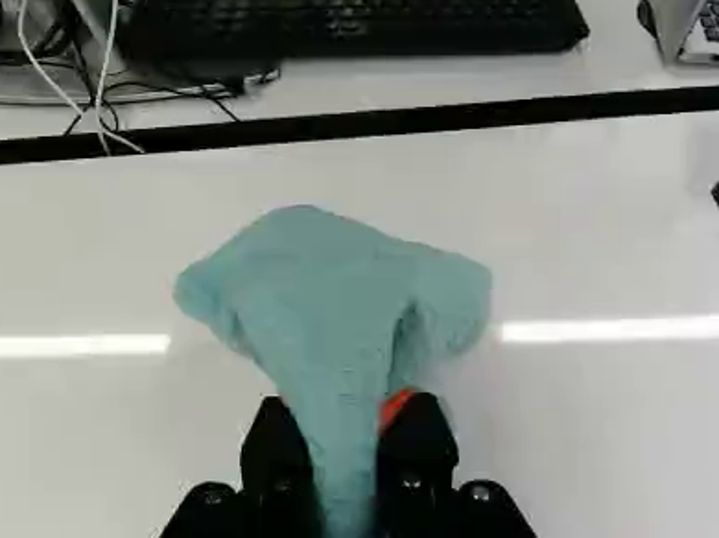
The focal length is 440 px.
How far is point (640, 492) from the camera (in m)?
0.27
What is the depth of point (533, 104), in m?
0.40
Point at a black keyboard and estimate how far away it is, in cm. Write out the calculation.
Location: (356, 11)
Edge pixels: (131, 18), (577, 9)
Apparent size = sqrt((577 - 131)^2 + (18 - 9)^2) = 446 px
Real size: about 43.0 cm
Distance = focal length * real size / apparent size = 440 * 43.0 / 446 = 42.4 cm
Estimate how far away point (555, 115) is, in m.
0.41
